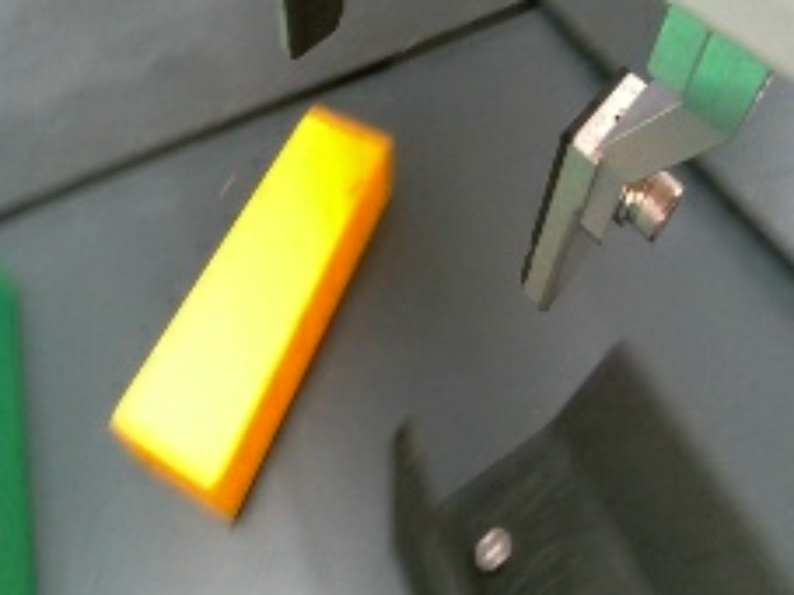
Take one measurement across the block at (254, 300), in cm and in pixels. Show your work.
Real span ≈ 5.4 cm
Edges: (203, 274), (318, 332)
Span in pixels = √((318 - 203)² + (332 - 274)²) = 129 px
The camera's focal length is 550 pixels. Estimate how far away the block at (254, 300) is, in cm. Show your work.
Distance = focal length · real span / span in pixels = 550 · 5.4 / 129 = 23.0 cm
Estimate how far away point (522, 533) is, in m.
0.21
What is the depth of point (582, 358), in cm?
25.5
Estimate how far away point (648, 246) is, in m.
0.29
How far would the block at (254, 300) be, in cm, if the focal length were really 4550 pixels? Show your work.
Distance = focal length · real span / span in pixels = 4550 · 5.4 / 129 = 190.5 cm
